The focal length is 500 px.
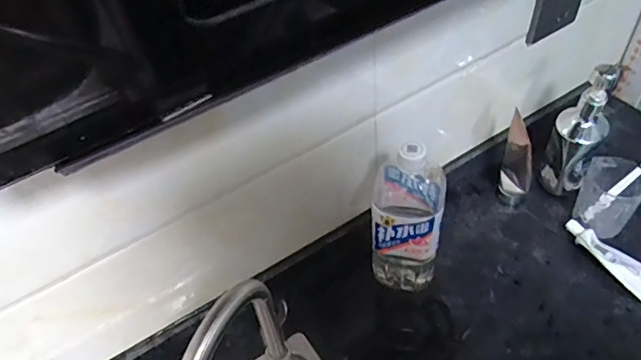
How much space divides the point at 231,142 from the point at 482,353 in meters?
0.387

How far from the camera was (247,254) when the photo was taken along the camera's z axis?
589 millimetres

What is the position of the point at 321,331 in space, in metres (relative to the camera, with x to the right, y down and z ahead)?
(0.002, 0.192, 0.627)

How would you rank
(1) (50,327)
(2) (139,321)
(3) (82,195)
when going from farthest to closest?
(2) (139,321)
(1) (50,327)
(3) (82,195)

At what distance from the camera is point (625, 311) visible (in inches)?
24.17

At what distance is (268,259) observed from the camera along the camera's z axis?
604 mm

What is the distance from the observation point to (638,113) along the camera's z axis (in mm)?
866

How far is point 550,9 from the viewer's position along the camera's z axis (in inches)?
24.78

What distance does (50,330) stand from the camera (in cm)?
49.5

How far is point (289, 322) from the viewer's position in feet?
2.081

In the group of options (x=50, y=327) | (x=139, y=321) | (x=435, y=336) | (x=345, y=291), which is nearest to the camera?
(x=50, y=327)

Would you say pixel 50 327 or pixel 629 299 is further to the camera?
pixel 629 299

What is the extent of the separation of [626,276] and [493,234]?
0.554 feet

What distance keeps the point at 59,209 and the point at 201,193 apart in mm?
134

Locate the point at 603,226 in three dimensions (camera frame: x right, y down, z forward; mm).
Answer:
(382, 63, 673)

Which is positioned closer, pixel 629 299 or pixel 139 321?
pixel 139 321

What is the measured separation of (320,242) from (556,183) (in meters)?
0.369

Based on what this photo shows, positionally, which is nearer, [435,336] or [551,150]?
[435,336]

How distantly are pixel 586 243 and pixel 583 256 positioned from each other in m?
0.018

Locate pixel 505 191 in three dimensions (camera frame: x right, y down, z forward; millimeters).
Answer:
(277, 18, 746)

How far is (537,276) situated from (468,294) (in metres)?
0.096

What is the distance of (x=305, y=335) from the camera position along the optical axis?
2.038 ft

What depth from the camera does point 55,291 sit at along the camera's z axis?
18.23 inches
